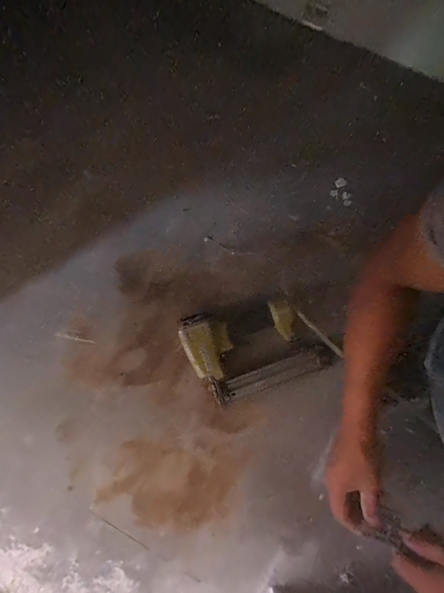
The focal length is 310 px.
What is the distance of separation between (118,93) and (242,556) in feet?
2.420

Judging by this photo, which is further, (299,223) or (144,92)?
(299,223)

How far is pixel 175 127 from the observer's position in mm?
483

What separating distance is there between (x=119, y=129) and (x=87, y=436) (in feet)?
1.670

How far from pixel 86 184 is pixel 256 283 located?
344mm

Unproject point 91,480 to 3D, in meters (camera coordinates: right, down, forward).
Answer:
(-0.217, 0.306, 0.515)

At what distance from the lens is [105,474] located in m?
0.518

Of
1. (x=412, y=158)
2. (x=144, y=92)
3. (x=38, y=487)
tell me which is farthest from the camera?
(x=38, y=487)

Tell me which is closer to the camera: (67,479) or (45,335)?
(67,479)

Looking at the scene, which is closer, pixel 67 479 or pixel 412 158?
pixel 412 158

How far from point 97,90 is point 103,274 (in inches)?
11.46

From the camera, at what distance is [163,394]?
55.0cm

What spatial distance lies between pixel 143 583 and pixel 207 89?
2.418 feet

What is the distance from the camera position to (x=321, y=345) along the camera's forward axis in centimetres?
52.0

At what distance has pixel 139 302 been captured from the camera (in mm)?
585

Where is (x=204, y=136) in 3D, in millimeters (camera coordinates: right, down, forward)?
(-27, -248, 483)

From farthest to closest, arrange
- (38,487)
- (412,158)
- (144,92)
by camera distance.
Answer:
(38,487)
(144,92)
(412,158)

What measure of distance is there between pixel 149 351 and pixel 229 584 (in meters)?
0.389

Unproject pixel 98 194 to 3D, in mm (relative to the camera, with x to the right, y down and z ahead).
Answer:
(-220, -180, 550)

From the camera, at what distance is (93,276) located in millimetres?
580

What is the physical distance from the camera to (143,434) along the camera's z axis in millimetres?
537

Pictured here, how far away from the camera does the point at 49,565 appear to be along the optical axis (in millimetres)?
486

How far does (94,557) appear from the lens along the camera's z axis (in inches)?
19.34
